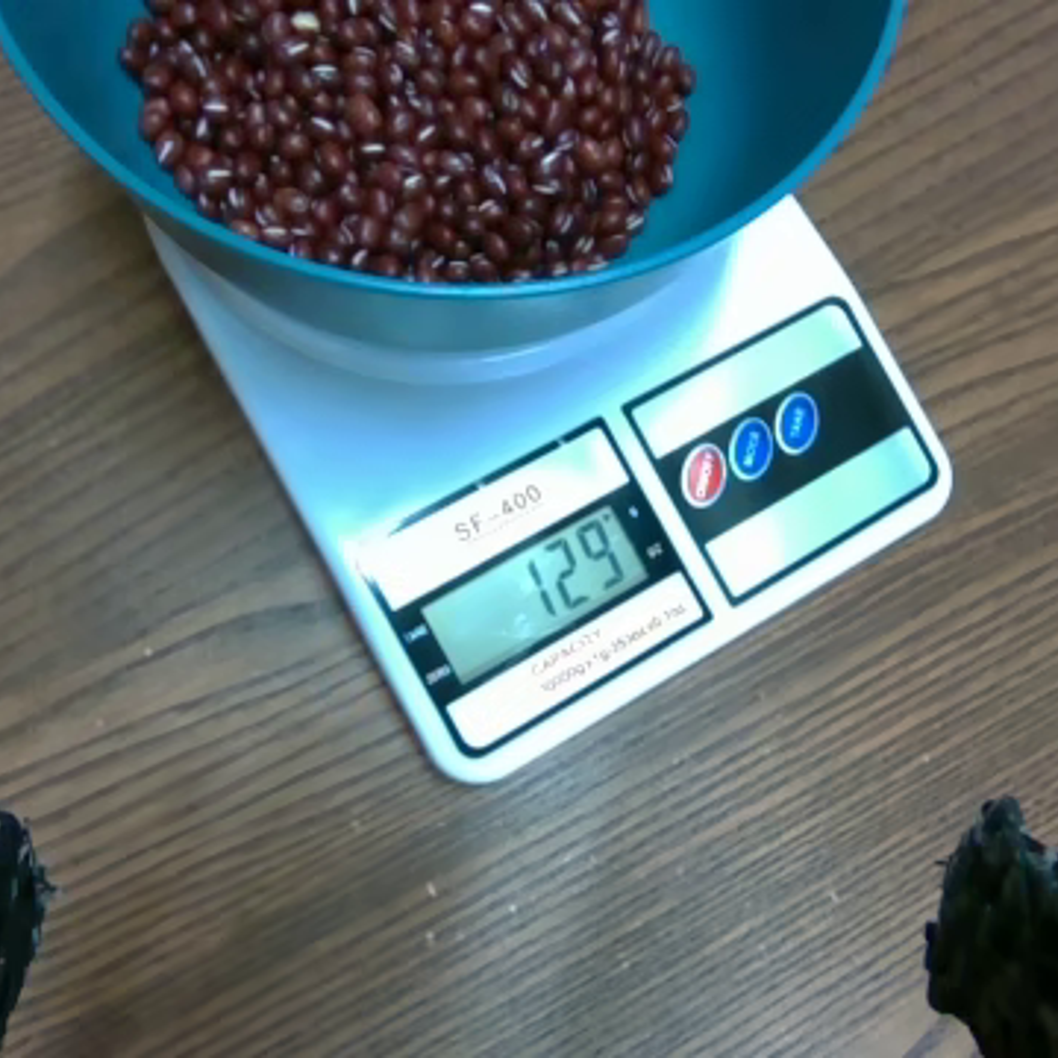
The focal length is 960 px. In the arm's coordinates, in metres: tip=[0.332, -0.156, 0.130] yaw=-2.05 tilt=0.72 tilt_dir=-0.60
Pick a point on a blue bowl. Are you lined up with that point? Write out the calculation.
Blue bowl: pixel (786, 57)
Where the gripper would land if lowered straight down: (442, 823)
Offset right in the image ≈ 0.067 m
Offset up in the image ≈ 0.159 m
Image right, in the arm's axes = (cos(yaw), sin(yaw)) = (cos(-2.05), sin(-2.05)) = (-0.461, -0.887)
Image up, in the arm's axes = (-sin(yaw), cos(yaw)) = (0.887, -0.461)
Move = offset right × image right + offset up × image up = 0.067 × (-0.461, -0.887) + 0.159 × (0.887, -0.461) = (0.110, -0.133) m
Target = tip + move = (0.332, -0.156) + (0.110, -0.133) = (0.442, -0.289) m
Length of the move = √(0.110² + (-0.133)²) = 0.173 m
Lined up (within 0.02 m)? 0.173 ≥ 0.02, so no
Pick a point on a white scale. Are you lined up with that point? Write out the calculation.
White scale: pixel (583, 498)
Where the gripper would land if lowered straight down: (442, 823)
Offset right in the image ≈ 0.031 m
Offset up in the image ≈ 0.075 m
Image right, in the arm's axes = (cos(yaw), sin(yaw)) = (cos(-2.05), sin(-2.05)) = (-0.461, -0.887)
Image up, in the arm's axes = (-sin(yaw), cos(yaw)) = (0.887, -0.461)
Move = offset right × image right + offset up × image up = 0.031 × (-0.461, -0.887) + 0.075 × (0.887, -0.461) = (0.052, -0.062) m
Target = tip + move = (0.332, -0.156) + (0.052, -0.062) = (0.384, -0.218) m
Length of the move = √(0.052² + (-0.062)²) = 0.081 m
Lined up (within 0.02 m)? 0.081 ≥ 0.02, so no
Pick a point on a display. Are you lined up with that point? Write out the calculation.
Display: pixel (533, 598)
Where the gripper would land if lowered straight down: (442, 823)
Offset right in the image ≈ 0.020 m
Offset up in the image ≈ 0.051 m
Image right, in the arm's axes = (cos(yaw), sin(yaw)) = (cos(-2.05), sin(-2.05)) = (-0.461, -0.887)
Image up, in the arm's axes = (-sin(yaw), cos(yaw)) = (0.887, -0.461)
Move = offset right × image right + offset up × image up = 0.020 × (-0.461, -0.887) + 0.051 × (0.887, -0.461) = (0.036, -0.041) m
Target = tip + move = (0.332, -0.156) + (0.036, -0.041) = (0.368, -0.197) m
Length of the move = √(0.036² + (-0.041)²) = 0.055 m
Lined up (within 0.02 m)? 0.055 ≥ 0.02, so no
